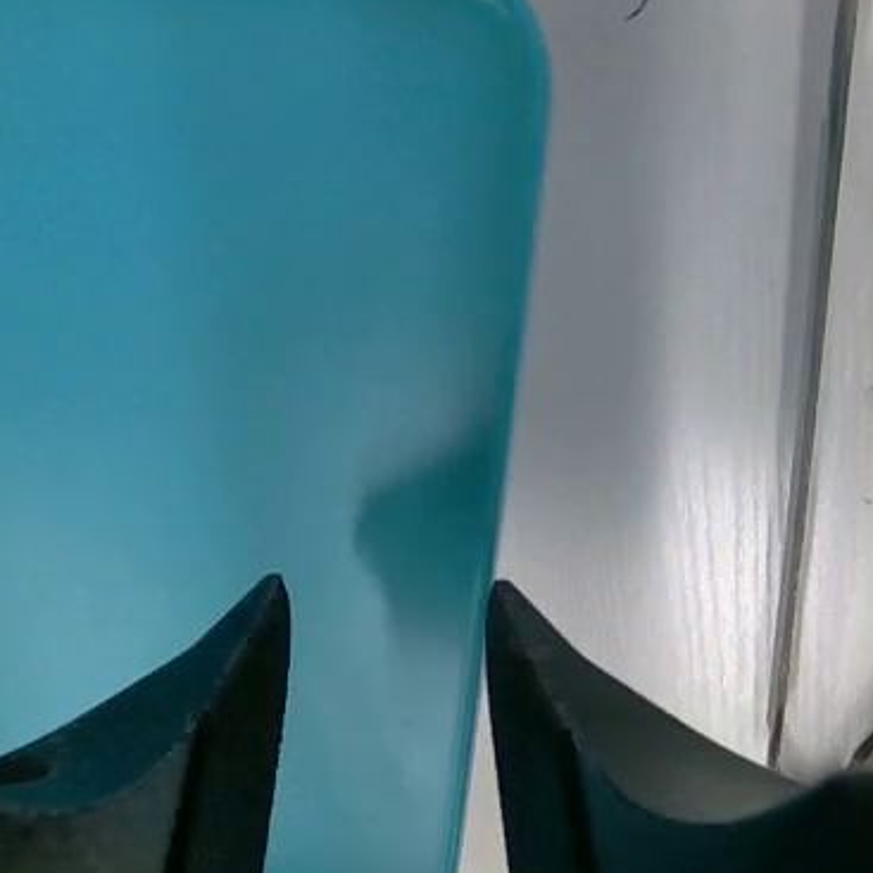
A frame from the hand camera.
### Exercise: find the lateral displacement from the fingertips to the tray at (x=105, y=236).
left 5 cm

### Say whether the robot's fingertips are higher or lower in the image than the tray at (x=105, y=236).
lower

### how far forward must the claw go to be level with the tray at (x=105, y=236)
6 cm

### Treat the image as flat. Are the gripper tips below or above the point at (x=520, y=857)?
above

